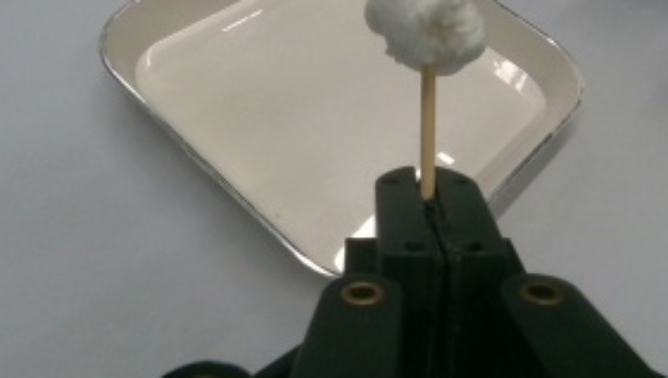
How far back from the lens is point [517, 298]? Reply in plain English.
The depth of point [517, 298] is 0.068 m.
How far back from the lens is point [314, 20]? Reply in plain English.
The depth of point [314, 20] is 0.229 m.
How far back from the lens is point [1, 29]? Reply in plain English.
The depth of point [1, 29] is 0.208 m.
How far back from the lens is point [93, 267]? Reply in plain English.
The depth of point [93, 267] is 0.161 m.
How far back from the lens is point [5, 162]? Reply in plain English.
The depth of point [5, 162] is 0.177 m.
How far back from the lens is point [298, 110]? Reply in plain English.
The depth of point [298, 110] is 0.201 m.
